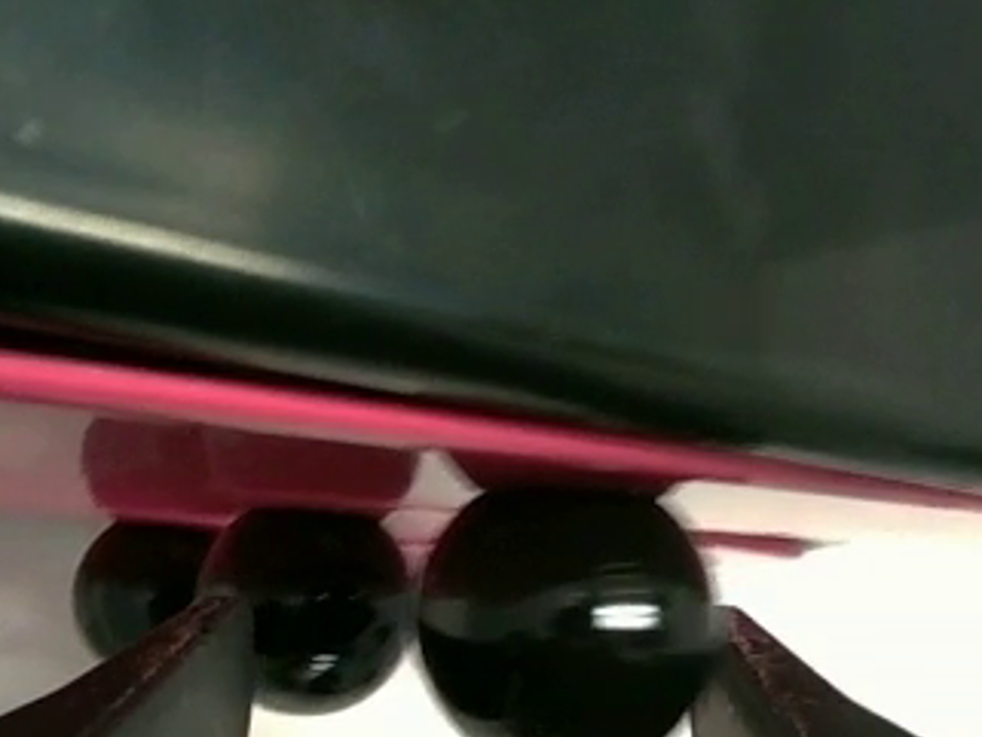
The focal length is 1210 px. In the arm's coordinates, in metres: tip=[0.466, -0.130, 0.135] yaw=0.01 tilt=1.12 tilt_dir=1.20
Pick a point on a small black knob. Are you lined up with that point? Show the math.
Small black knob: at (570, 622)
Going straight down, the gripper lands at: (466, 629)
Offset right in the image: about -0.010 m, after correcting for the viewing angle (in raw pixels, the point is right of the landing spot)
Offset up in the image: about 0.001 m
Image right, in the arm's axes = (cos(yaw), sin(yaw)) = (cos(0.01), sin(0.01)) = (1.000, 0.010)
Image up, in the arm's axes = (-sin(yaw), cos(yaw)) = (-0.010, 1.000)
Move = offset right * image right + offset up * image up = -0.010 * (1.000, 0.010) + 0.001 * (-0.010, 1.000) = (-0.010, 0.001) m
Goal = tip + move = (0.466, -0.130) + (-0.010, 0.001) = (0.456, -0.129) m
Distance to move = sqrt((-0.010)^2 + 0.001^2) = 0.010 m
Lined up (within 0.02 m)? 0.010 < 0.02, so yes
